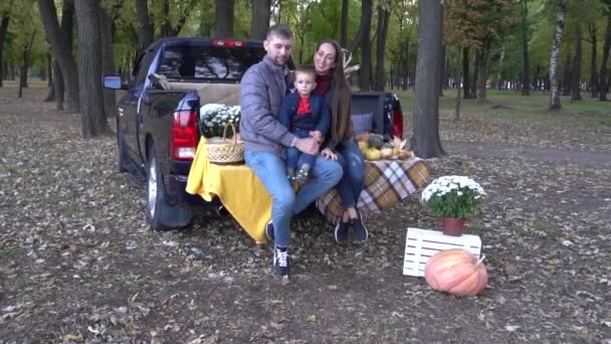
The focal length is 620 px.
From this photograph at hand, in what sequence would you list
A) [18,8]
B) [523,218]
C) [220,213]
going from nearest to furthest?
[220,213]
[523,218]
[18,8]

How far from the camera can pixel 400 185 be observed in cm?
527

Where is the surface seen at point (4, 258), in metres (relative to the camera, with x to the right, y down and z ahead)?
(-2.49, 0.71, 5.09)

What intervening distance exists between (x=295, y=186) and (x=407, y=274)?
3.69 ft

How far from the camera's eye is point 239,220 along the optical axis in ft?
15.9

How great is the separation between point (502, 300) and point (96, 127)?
1111 centimetres

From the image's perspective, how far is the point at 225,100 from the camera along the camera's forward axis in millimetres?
6641

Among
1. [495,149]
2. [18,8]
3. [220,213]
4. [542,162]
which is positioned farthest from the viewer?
[18,8]

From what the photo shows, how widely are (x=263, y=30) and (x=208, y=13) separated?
1430 centimetres

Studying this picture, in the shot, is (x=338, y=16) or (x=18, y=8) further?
(x=338, y=16)

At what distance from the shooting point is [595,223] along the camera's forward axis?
21.9 feet

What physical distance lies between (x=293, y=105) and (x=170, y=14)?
21123 millimetres

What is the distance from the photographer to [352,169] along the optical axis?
4.91 m

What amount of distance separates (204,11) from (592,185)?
19.6m

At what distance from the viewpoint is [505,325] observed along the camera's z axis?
4.03 metres

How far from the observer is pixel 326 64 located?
481 cm

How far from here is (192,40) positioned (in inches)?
272

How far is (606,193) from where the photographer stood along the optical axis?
27.5 ft

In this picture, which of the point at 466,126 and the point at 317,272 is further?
the point at 466,126

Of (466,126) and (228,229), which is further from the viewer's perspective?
(466,126)

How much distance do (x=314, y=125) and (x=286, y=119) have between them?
23 cm

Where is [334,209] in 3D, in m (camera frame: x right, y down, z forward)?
(0.25, 0.33, 5.31)

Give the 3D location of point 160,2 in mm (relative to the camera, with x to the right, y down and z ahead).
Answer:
(-5432, -6334, 23016)
